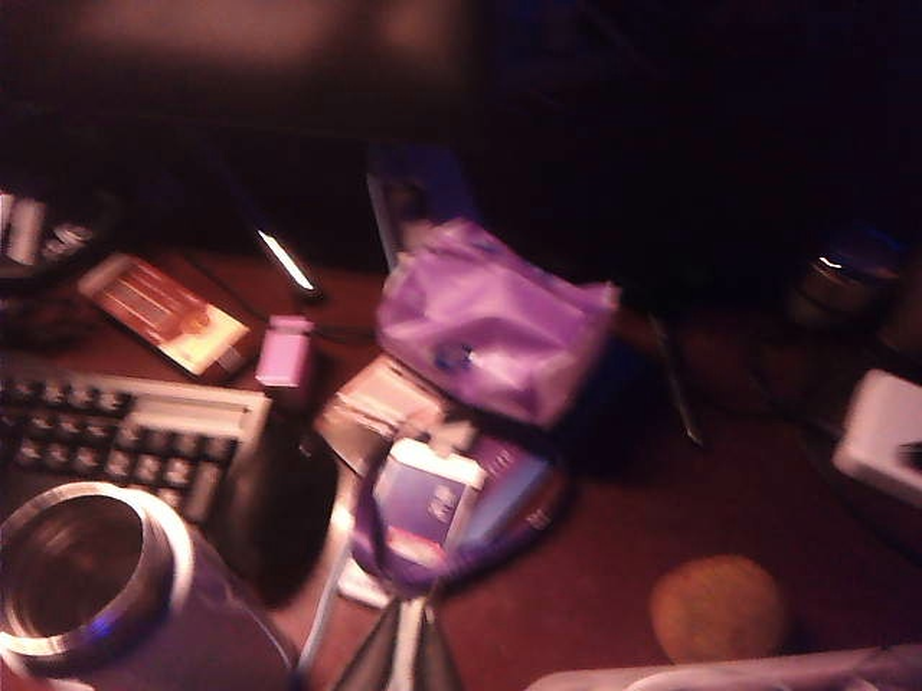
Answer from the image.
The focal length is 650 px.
Say whether the keyboard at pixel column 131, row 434 is left of the gripper. Reply YES or NO.
YES.
Where along the depth axis is the steel bottle, counting from the camera? No need to be exact.
Its depth is about 0.22 m.
How far to the left or right of where the gripper is pointing is the kiwi? No need to be exact.
Approximately 0.14 m to the right.
Would the hand remain short of the keyboard following a 0.15 m forward move along its axis? Reply YES or NO.
YES.
